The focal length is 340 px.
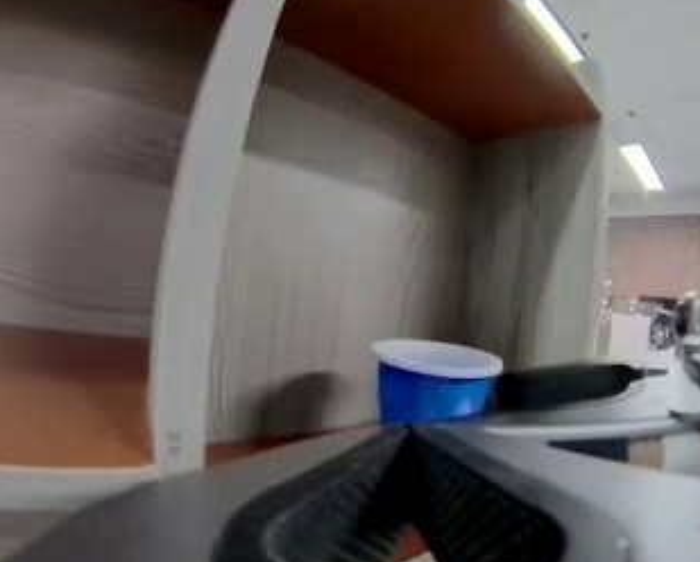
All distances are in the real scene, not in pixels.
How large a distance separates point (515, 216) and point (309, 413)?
23.2 centimetres

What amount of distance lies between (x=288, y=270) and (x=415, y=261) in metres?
0.112

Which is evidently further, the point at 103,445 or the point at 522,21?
the point at 522,21

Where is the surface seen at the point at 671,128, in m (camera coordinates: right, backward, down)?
(2.928, -2.155, -1.416)

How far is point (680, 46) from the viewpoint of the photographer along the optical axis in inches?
52.15

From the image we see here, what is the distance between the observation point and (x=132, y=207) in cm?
17.3

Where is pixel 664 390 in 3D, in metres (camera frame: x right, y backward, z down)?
(0.122, -0.099, 0.046)

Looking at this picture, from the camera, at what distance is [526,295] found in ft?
0.844

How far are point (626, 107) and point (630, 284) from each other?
252.4cm

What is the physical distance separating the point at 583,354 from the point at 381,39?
26.0cm

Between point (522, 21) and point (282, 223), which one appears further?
point (282, 223)

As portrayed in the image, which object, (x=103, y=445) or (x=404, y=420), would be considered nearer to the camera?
(x=103, y=445)

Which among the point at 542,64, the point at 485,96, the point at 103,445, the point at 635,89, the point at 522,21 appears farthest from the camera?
the point at 635,89

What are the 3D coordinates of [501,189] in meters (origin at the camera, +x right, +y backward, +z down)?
(0.138, -0.286, -0.084)

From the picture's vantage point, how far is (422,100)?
0.254 meters

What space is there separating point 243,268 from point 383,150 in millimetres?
141

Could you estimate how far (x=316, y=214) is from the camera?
0.231m

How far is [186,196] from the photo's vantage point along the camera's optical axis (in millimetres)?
72

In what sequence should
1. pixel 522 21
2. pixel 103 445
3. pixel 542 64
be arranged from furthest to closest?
pixel 542 64 → pixel 522 21 → pixel 103 445

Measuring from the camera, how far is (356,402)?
0.851 ft

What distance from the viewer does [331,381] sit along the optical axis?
0.246 meters

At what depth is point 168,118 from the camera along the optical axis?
0.178 metres

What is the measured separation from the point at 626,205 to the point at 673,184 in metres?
0.697
